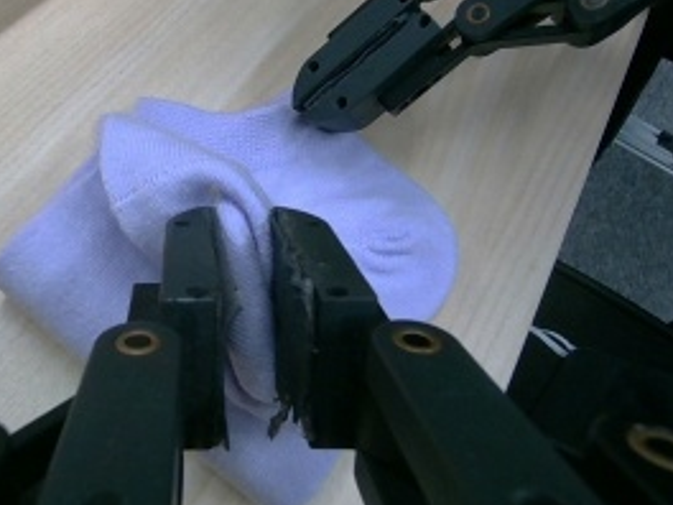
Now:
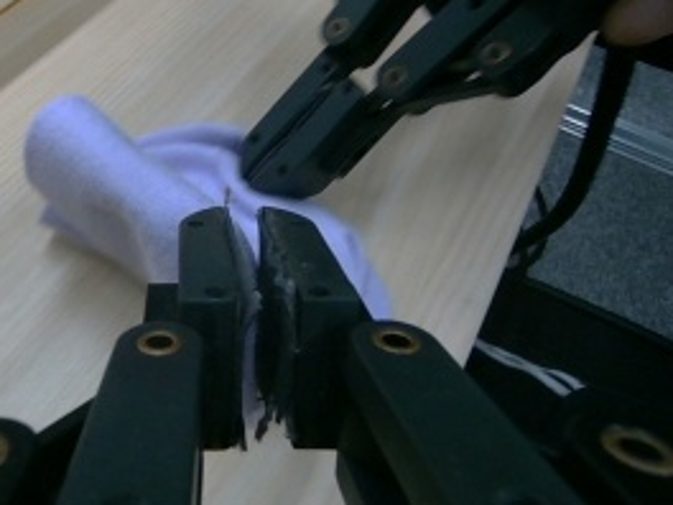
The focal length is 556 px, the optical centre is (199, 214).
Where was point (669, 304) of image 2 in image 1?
[612, 270]
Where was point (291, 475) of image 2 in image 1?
hidden
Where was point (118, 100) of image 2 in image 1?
[177, 22]
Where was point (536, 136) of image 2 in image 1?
[601, 92]
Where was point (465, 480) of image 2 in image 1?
on the gripper
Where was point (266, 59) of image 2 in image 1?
out of view
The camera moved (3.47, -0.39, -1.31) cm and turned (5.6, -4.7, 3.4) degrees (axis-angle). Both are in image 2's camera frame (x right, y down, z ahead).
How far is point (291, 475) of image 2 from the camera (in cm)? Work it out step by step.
Match in image 1: hidden, so can't triangulate
Depth ≈ 13.9 cm
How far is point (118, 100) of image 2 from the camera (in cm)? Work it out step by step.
Match in image 1: (177, 22)
Lens distortion: small
Corrected for the turn = (177, 22) rotated by (-5.6, 4.7, -3.4) degrees = (213, 81)
Shift in x = 213 - 118 = 95 px
Pixels from centre = 213 - 199 = 14 px
Depth = (focal length · move right - pixels from centre · move ahead) / shift = (556 · 3.47 - 14 · (-1.31)) / 95 = (1929.32 - (-18.34)) / 95 = 1947.66 / 95 = 20.5 cm
